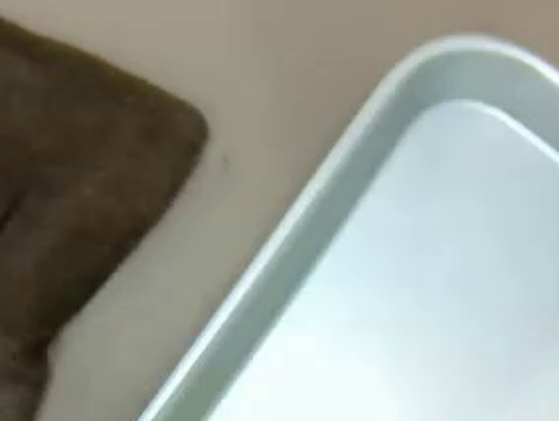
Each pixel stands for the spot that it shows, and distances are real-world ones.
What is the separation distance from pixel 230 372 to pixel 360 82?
125mm

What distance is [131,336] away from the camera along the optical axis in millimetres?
242

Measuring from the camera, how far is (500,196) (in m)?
0.28

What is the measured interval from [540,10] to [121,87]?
19.0cm

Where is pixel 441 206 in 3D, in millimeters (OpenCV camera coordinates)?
(62, -3, 270)

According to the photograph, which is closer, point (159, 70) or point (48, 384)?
point (48, 384)

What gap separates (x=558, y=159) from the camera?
0.28 meters

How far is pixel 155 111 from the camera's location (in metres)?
0.26

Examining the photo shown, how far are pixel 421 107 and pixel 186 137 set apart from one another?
0.301ft

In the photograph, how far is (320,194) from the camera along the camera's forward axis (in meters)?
0.24

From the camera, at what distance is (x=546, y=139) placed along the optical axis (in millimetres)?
282

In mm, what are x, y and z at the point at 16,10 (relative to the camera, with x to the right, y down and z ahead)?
(-105, -86, 279)

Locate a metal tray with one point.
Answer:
[546, 327]

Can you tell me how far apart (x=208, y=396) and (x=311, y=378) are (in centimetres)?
3.7

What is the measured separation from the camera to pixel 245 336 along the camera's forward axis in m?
0.24

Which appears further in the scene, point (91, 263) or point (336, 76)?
point (336, 76)

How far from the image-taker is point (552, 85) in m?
0.27
